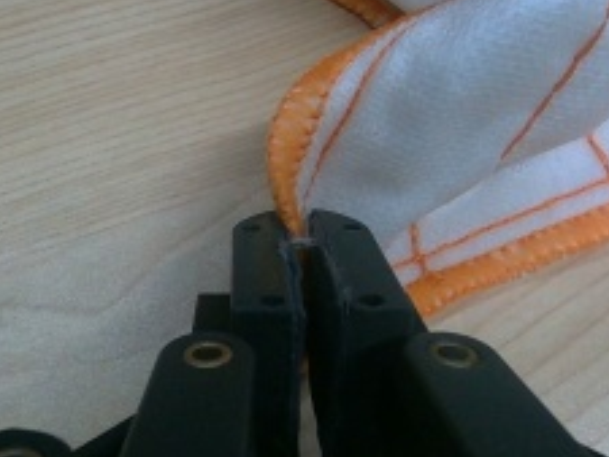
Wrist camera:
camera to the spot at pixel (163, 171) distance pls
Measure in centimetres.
12.3 cm
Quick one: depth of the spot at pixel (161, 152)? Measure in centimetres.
12.5 cm
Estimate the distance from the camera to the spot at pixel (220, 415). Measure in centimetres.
6.1 cm
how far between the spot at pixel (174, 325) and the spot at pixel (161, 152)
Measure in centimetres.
3.9 cm
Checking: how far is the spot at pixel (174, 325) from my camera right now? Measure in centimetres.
10.9 cm
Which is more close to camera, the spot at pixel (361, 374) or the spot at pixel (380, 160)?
the spot at pixel (361, 374)
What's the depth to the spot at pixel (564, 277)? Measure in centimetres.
12.3 cm
